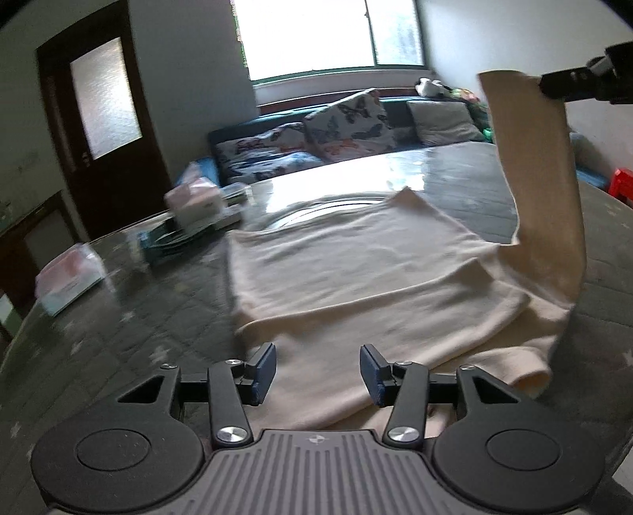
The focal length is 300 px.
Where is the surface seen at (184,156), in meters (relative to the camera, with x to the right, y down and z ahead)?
(-0.991, -0.905, 1.876)

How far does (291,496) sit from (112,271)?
0.503 m

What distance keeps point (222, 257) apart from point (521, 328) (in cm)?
34.9

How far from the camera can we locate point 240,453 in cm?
5.3

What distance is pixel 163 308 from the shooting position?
0.998ft

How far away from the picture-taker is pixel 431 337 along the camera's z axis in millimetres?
205

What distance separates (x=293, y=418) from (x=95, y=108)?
9.288 feet

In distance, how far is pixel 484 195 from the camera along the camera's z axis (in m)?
0.416

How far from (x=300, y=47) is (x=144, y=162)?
1854 mm

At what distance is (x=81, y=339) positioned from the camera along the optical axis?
10.93 inches

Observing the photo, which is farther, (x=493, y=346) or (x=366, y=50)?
(x=366, y=50)

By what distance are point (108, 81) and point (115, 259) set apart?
7.840ft

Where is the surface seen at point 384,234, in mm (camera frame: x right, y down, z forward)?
(83, -55, 357)

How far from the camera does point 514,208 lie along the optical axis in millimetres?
368

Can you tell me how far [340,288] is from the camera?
286mm

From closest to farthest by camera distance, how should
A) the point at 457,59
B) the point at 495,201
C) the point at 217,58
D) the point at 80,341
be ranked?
1. the point at 80,341
2. the point at 495,201
3. the point at 217,58
4. the point at 457,59

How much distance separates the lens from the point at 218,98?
5.766 feet

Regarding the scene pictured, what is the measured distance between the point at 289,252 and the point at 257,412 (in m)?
0.218

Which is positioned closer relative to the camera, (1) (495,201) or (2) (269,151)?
(1) (495,201)

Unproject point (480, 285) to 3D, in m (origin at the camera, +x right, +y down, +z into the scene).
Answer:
(0.144, 0.005, 0.233)

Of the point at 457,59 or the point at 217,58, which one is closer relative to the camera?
the point at 217,58

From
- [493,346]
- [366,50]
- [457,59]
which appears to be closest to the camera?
[493,346]

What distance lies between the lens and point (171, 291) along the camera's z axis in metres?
0.331
